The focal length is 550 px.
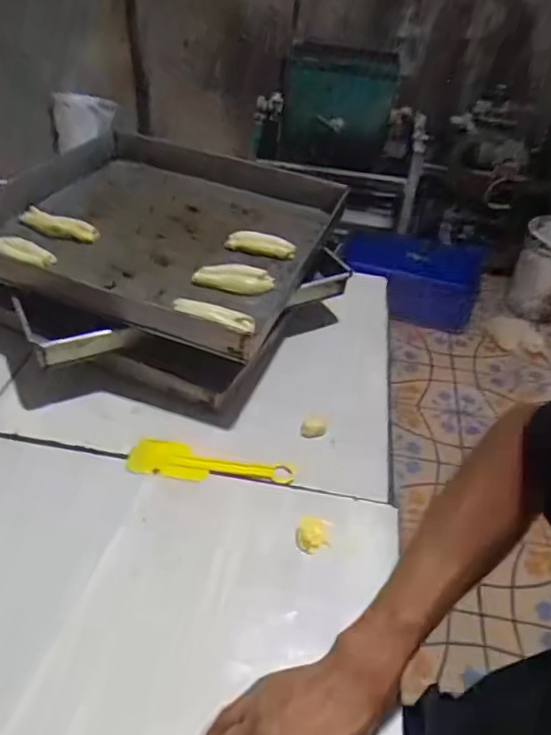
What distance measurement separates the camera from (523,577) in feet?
1.686

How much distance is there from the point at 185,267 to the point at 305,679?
0.576 metres

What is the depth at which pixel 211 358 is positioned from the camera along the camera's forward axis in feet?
2.170

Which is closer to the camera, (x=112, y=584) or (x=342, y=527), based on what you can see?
(x=112, y=584)

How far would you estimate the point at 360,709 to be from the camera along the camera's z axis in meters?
0.382

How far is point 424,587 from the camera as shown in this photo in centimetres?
42.0

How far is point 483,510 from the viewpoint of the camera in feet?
1.420

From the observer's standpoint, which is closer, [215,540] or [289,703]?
[289,703]

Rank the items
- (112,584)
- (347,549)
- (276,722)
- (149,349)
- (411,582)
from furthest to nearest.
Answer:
(149,349), (347,549), (112,584), (411,582), (276,722)

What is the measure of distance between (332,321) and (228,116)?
1.130ft

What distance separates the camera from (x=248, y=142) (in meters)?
0.875

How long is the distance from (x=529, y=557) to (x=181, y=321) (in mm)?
430

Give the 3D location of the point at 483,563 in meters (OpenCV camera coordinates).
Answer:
(0.159, 0.150, 0.420)

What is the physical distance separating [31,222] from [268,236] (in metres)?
0.347

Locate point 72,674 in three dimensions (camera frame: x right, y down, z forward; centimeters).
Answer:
(-18.3, 27.7, 49.6)

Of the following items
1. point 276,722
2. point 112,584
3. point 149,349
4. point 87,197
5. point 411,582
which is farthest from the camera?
point 87,197

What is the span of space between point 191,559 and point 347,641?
0.185m

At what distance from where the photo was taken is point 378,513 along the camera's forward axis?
0.612 metres

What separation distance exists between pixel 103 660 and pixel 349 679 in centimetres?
24.1

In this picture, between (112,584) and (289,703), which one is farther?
(112,584)

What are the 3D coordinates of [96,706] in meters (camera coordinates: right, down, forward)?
(-0.158, 0.300, 0.486)

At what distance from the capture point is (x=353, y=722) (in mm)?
378

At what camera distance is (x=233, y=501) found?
0.595 meters
